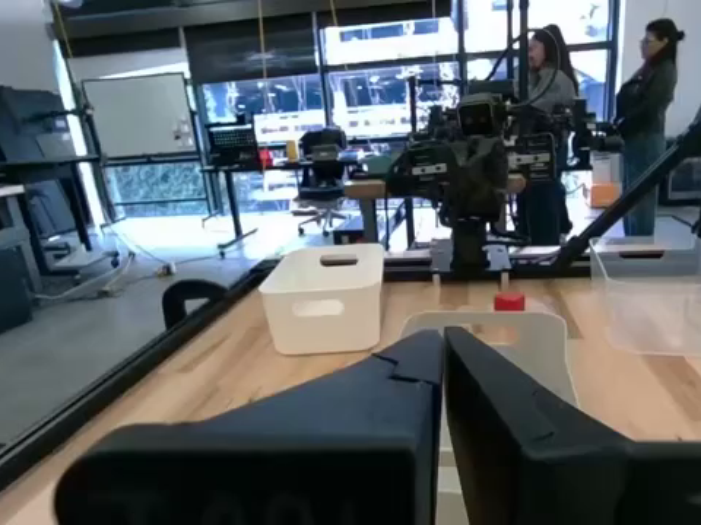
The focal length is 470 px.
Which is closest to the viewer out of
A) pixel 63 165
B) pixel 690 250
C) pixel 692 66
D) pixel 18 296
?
pixel 690 250

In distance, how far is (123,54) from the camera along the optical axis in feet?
15.64

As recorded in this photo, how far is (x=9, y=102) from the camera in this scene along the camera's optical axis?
4173 mm

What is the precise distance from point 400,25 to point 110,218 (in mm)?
3294

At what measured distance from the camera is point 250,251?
415.1 cm

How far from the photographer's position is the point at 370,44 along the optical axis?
4.23 m

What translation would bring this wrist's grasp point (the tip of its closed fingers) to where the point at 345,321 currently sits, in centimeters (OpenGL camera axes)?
(-2.5, -4.7, -43.5)

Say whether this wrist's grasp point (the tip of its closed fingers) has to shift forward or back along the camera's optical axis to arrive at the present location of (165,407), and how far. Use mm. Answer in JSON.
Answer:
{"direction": "forward", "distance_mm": 378}

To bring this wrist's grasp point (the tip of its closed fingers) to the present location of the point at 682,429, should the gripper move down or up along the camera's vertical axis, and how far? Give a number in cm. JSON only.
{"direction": "down", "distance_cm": 11.6}

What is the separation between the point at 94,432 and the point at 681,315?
1.912 ft

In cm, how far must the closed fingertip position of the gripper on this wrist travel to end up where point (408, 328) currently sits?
31.8

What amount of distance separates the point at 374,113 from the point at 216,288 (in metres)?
3.73

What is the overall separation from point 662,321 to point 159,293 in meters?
3.55

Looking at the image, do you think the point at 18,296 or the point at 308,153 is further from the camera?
the point at 308,153

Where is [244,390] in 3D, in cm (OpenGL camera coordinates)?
(-10.9, -13.3, -50.3)

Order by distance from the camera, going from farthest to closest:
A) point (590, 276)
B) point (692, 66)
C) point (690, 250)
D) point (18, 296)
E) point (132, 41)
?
point (132, 41), point (692, 66), point (18, 296), point (590, 276), point (690, 250)

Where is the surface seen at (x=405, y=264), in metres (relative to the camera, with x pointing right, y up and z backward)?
(0.098, -0.004, -0.825)

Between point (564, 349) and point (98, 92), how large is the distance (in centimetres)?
525.5

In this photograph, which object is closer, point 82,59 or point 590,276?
point 590,276

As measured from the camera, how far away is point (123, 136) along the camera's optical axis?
4726mm

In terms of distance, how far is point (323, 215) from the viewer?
3.79 metres

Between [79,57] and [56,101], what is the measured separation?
23.90 inches

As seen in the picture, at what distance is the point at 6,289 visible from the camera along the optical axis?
10.355 feet

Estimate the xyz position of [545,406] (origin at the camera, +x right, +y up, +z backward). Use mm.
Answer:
(28, -21, -65)

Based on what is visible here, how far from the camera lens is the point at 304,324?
549 mm

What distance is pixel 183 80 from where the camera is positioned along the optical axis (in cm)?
447.7

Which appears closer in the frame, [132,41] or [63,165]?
[63,165]
